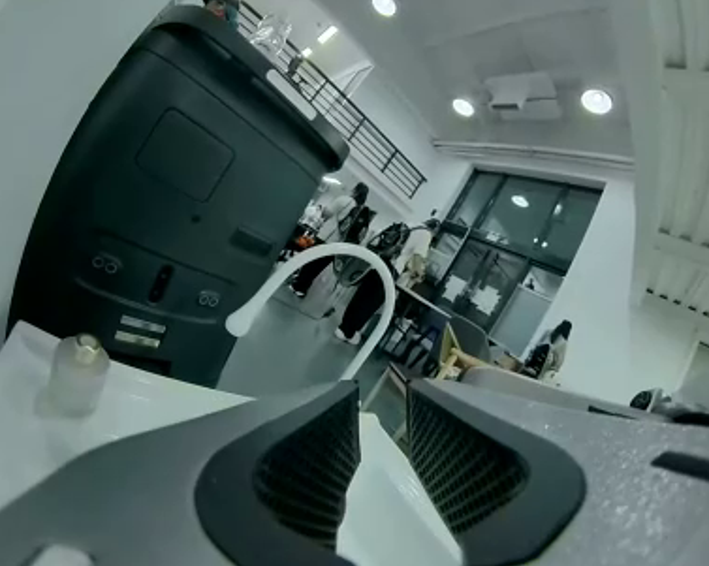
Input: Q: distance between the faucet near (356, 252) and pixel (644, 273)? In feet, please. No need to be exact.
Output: approx 13ft
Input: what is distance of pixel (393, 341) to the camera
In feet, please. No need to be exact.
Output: Depth: 11ft.
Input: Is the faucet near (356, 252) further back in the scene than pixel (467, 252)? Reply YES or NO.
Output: NO
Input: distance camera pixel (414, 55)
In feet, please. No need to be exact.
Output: Roughly 16ft.
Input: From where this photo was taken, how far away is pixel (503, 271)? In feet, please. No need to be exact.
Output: It's 17ft away.
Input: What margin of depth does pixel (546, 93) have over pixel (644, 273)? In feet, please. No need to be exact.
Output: It's 4ft farther away.
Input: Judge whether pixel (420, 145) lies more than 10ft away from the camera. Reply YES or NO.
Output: YES
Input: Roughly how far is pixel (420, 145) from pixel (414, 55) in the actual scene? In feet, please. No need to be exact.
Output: They're about 7ft apart.
